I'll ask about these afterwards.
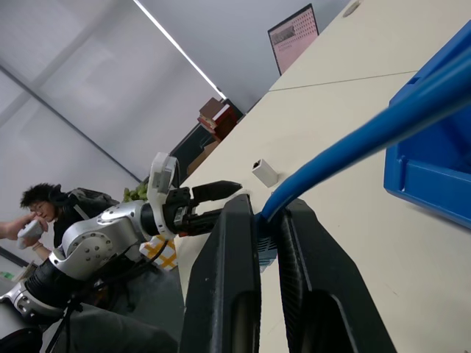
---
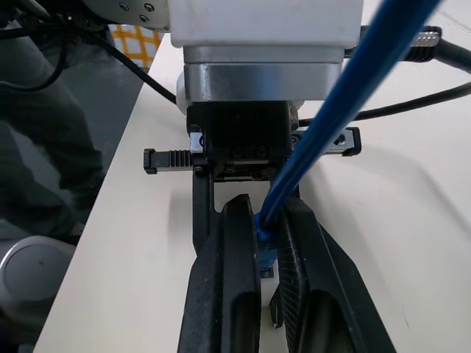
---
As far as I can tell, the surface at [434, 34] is 0.10m from the camera.
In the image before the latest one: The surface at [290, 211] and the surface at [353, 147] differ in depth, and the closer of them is the surface at [353, 147].
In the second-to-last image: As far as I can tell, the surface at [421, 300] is 0.17m from the camera.
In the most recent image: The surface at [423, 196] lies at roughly 0.18m from the camera.
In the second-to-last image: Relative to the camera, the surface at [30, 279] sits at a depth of 0.34m.
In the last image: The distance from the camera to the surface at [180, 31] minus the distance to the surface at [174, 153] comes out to -0.07m.
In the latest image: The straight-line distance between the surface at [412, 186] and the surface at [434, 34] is 0.11m.
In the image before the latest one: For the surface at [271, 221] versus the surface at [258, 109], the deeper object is the surface at [258, 109].
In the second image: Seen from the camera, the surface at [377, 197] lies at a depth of 0.18m.
